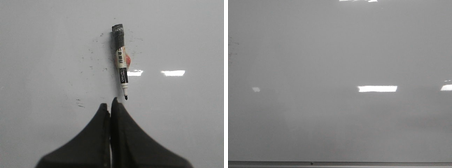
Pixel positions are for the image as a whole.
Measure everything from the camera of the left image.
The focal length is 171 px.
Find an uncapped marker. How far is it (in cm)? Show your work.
Location: (120, 63)
Endpoints: (118, 24), (127, 97)
Apparent span = √((127 - 118)² + (97 - 24)²) = 74 px
Real span ≈ 13.9 cm
Depth = focal length · real span / apparent span = 171 · 13.9 / 74 = 32.1 cm
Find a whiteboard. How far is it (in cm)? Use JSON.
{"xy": [42, 52], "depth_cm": 34.9}
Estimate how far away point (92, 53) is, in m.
0.346
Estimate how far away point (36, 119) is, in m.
0.341
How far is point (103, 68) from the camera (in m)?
0.343
